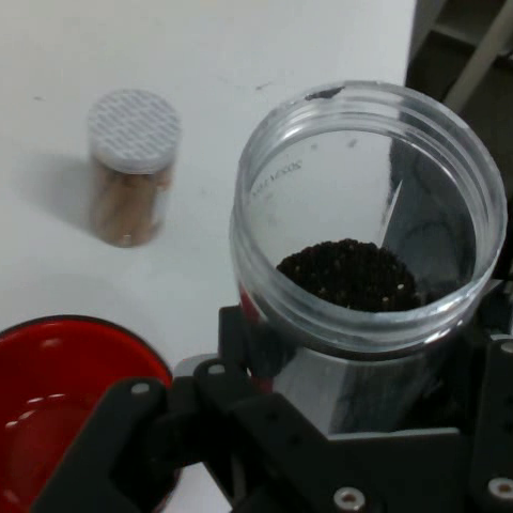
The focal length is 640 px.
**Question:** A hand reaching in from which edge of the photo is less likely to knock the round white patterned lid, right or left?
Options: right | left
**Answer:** right

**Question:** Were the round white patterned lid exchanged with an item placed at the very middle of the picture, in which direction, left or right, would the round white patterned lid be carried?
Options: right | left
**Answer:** right

